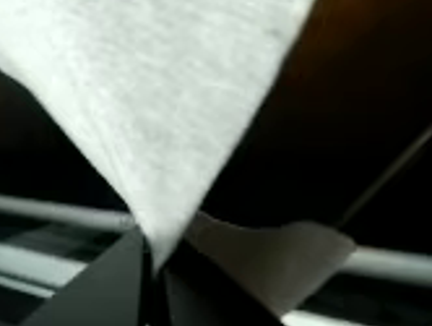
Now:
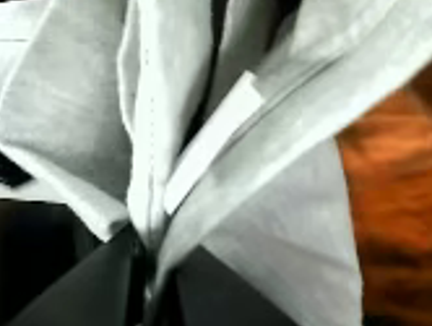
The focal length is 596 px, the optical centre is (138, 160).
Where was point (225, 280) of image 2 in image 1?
on the gripper
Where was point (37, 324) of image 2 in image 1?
on the gripper
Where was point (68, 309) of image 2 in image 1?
on the gripper
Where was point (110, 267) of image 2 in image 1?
on the gripper
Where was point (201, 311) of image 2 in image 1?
on the gripper
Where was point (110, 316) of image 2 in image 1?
on the gripper
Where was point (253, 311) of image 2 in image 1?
on the gripper
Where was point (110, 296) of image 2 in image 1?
on the gripper
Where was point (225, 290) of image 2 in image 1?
on the gripper
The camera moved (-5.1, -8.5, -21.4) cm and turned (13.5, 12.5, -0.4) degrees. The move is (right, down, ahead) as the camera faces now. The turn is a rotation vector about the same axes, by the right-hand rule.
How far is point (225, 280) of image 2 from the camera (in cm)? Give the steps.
Same point in image 1: it moves with the camera, so can't triangulate
Depth by eye ≈ 12.5 cm
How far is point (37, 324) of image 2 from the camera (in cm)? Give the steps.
Same point in image 1: it moves with the camera, so can't triangulate
Depth by eye ≈ 10.6 cm
